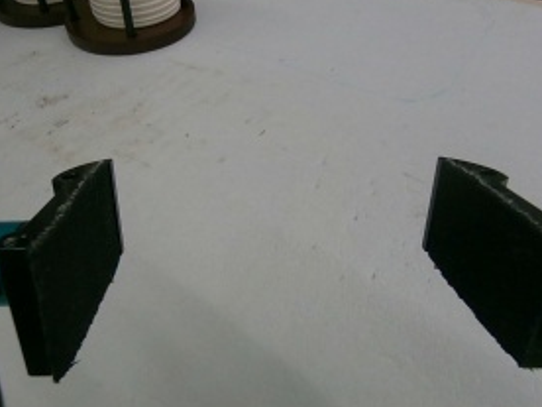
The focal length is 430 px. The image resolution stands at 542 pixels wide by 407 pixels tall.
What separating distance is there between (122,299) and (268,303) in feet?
0.200

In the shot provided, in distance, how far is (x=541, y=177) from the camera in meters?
0.230

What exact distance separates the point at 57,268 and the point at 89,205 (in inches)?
0.77

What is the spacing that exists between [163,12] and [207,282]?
0.799 ft

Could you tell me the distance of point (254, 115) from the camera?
0.266 m

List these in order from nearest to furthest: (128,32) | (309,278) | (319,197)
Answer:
(309,278), (319,197), (128,32)

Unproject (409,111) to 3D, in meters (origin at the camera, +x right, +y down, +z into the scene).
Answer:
(0.085, -0.057, 0.270)

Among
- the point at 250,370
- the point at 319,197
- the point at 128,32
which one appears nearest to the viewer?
the point at 250,370

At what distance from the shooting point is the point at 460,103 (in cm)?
27.7

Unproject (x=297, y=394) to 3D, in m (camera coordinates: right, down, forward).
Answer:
(0.009, 0.067, 0.151)

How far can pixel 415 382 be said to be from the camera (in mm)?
155

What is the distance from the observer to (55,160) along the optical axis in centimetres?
23.5

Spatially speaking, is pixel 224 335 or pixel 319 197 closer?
pixel 224 335

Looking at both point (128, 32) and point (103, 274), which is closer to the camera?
point (103, 274)

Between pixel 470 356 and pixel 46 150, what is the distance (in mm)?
237

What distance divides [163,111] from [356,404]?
0.201 m

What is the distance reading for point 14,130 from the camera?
0.833 ft

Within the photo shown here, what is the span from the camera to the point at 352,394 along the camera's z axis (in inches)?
5.96

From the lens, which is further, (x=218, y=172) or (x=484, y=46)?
(x=484, y=46)

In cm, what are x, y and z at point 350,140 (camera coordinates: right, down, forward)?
(4.5, -3.6, 24.9)

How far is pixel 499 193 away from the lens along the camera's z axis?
89 mm

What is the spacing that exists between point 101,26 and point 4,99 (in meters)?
0.097

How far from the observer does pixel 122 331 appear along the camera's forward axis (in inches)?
6.50
